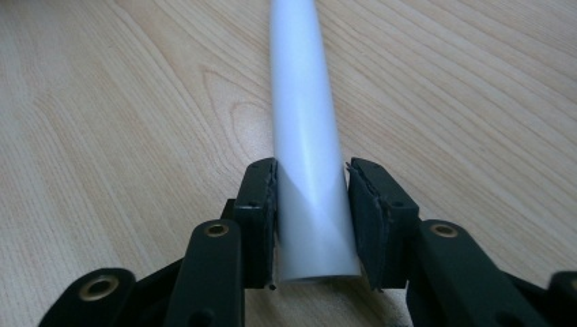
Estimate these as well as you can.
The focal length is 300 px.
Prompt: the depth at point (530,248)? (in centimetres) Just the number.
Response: 10.3

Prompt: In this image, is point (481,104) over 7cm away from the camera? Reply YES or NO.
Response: YES

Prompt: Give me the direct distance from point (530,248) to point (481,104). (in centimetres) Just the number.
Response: 6.3

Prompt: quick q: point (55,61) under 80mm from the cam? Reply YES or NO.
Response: NO

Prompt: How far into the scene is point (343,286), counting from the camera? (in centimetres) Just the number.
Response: 10.1

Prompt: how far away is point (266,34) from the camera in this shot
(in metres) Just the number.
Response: 0.160

